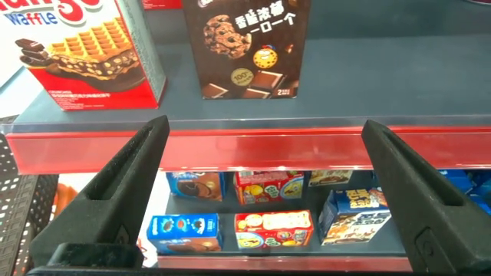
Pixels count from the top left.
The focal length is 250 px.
**Question:** How far is the waffle box seen at (79, 41) to the cookie box seen at (273, 229)? Tell me briefly.
**Answer:** About 16.6 in.

**Question:** What distance separates the cookie box seen at (273, 229) from the camera? Tell me briefly.
**Answer:** Close to 18.9 in.

**Question:** I need the length of the cookie box seen at (273, 229). Tell me briefly.
**Answer:** Maybe 5.9 in.

